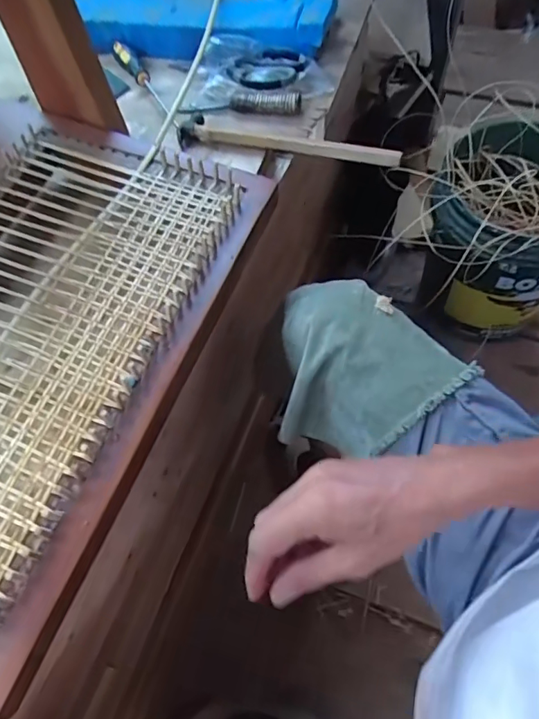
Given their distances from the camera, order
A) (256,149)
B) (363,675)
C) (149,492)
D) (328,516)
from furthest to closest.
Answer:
(363,675), (256,149), (149,492), (328,516)

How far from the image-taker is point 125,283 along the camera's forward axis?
46.5 cm

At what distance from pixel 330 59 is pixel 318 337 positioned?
46.1cm

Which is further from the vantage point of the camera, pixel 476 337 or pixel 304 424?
pixel 476 337

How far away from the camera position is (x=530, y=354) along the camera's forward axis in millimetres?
1060

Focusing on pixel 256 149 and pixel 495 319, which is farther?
pixel 495 319

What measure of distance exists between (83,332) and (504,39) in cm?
238.3

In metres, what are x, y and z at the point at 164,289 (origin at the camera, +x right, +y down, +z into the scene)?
(-0.097, -0.065, 0.462)

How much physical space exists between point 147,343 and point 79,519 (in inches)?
5.90

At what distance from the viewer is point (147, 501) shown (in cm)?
51.8

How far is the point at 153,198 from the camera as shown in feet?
1.698

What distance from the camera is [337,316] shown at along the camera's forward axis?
1.640ft

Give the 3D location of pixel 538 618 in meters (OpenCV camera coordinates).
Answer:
(0.172, 0.166, 0.322)

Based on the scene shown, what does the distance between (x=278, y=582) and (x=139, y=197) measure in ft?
1.278

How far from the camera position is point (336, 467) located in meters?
0.329

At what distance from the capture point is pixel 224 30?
68.2cm

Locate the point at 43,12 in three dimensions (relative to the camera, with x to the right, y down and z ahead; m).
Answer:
(-0.212, -0.326, 0.471)

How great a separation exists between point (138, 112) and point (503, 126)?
660 mm

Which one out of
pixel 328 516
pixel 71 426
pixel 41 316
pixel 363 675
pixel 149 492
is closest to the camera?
pixel 328 516

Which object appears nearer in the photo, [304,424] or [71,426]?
[71,426]

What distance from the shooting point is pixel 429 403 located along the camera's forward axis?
1.513 feet

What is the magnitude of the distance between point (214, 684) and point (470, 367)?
1.991 feet

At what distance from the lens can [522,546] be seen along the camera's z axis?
0.420 meters
